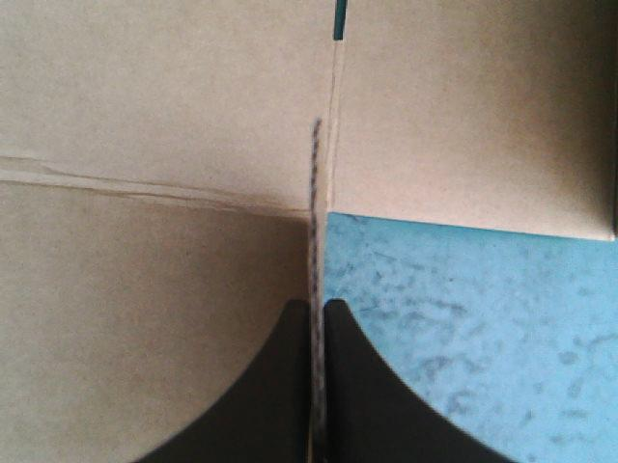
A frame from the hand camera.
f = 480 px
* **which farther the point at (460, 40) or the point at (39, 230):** The point at (460, 40)
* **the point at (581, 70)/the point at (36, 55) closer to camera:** The point at (36, 55)
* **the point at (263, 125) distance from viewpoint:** 174 millimeters
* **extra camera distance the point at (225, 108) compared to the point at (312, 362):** 69 millimeters
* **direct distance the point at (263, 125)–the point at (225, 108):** 15 millimeters
